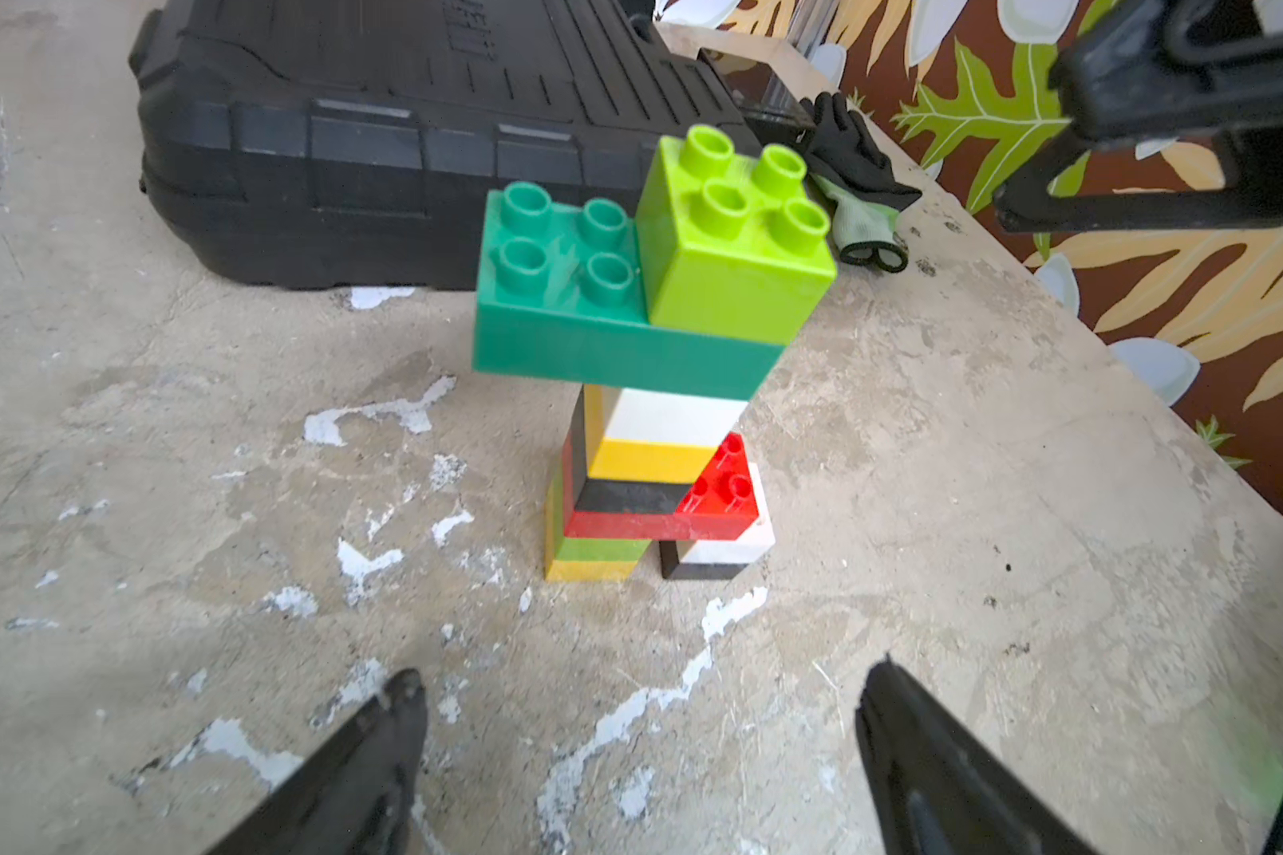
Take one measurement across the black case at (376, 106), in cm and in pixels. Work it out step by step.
Actual size ≈ 26.0 cm
Opposite edges: (139, 106), (733, 106)
Size in the image = 733 - 139 = 594 px
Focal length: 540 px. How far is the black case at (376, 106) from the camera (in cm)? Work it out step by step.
Distance from the camera = focal length × actual size / size in the image = 540 × 26.0 / 594 = 23.6 cm
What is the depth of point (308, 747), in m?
0.156
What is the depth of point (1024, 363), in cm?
40.7
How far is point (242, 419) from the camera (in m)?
0.203
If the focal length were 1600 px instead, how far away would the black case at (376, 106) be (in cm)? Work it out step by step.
Distance from the camera = focal length × actual size / size in the image = 1600 × 26.0 / 594 = 70.0 cm
